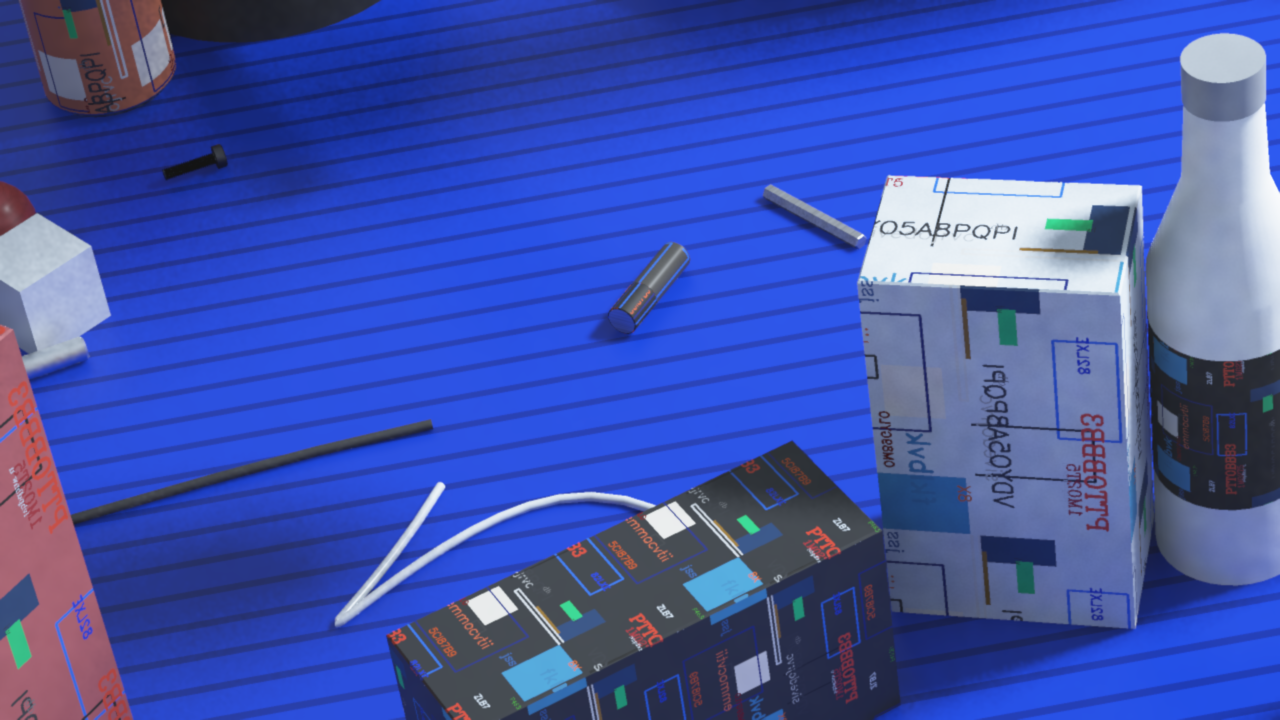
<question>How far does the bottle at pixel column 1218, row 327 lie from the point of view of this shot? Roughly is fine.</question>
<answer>The depth is 1.3 m.</answer>
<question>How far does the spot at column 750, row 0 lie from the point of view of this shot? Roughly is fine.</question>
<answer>The depth is 1.7 m.</answer>
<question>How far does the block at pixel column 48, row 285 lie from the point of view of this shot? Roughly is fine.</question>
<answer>The depth is 1.6 m.</answer>
